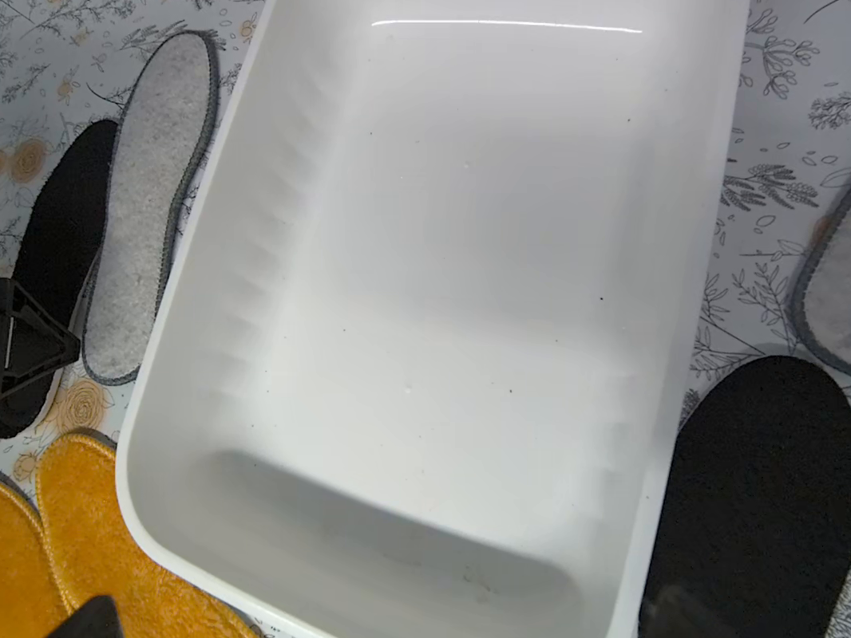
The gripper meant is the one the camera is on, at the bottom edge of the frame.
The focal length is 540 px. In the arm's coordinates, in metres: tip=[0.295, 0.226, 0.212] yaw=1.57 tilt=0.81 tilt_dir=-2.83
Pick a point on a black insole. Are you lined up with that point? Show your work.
Black insole: pixel (759, 531)
Where the gripper would land if lowered straight down: (497, 540)
Gap right in the picture ≈ 0.117 m
Gap up in the picture ≈ 0.007 m
Picture right, in the arm's axes = (cos(yaw), sin(yaw)) = (cos(1.57), sin(1.57)) = (0.001, 1.000)
Picture up, in the arm's axes = (-sin(yaw), cos(yaw)) = (-1.000, 0.001)
Move = gap right * picture right + gap up * picture up = 0.117 * (0.001, 1.000) + 0.007 * (-1.000, 0.001) = (-0.007, 0.117) m
Goal = tip + move = (0.295, 0.226) + (-0.007, 0.117) = (0.288, 0.343) m
Distance to move = sqrt((-0.007)^2 + 0.117^2) = 0.117 m
Lined up (within 0.02 m)? 0.117 >= 0.02, so no
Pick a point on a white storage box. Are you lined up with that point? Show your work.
White storage box: pixel (402, 422)
Where the gripper would land if lowered straight down: (497, 540)
Gap right in the picture ≈ -0.049 m
Gap up in the picture ≈ 0.057 m
Picture right, in the arm's axes = (cos(yaw), sin(yaw)) = (cos(1.57), sin(1.57)) = (0.001, 1.000)
Picture up, in the arm's axes = (-sin(yaw), cos(yaw)) = (-1.000, 0.001)
Move = gap right * picture right + gap up * picture up = -0.049 * (0.001, 1.000) + 0.057 * (-1.000, 0.001) = (-0.057, -0.049) m
Goal = tip + move = (0.295, 0.226) + (-0.057, -0.049) = (0.238, 0.177) m
Distance to move = sqrt((-0.057)^2 + (-0.049)^2) = 0.075 m
Lined up (within 0.02 m)? 0.075 >= 0.02, so no
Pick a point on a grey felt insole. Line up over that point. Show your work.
Grey felt insole: pixel (174, 100)
Where the gripper would land if lowered straight down: (497, 540)
Gap right in the picture ≈ -0.232 m
Gap up in the picture ≈ 0.294 m
Picture right, in the arm's axes = (cos(yaw), sin(yaw)) = (cos(1.57), sin(1.57)) = (0.001, 1.000)
Picture up, in the arm's axes = (-sin(yaw), cos(yaw)) = (-1.000, 0.001)
Move = gap right * picture right + gap up * picture up = -0.232 * (0.001, 1.000) + 0.294 * (-1.000, 0.001) = (-0.294, -0.232) m
Goal = tip + move = (0.295, 0.226) + (-0.294, -0.232) = (0.001, -0.006) m
Distance to move = sqrt((-0.294)^2 + (-0.232)^2) = 0.375 m
Lined up to begin with (within 0.02 m)? 0.375 >= 0.02, so no
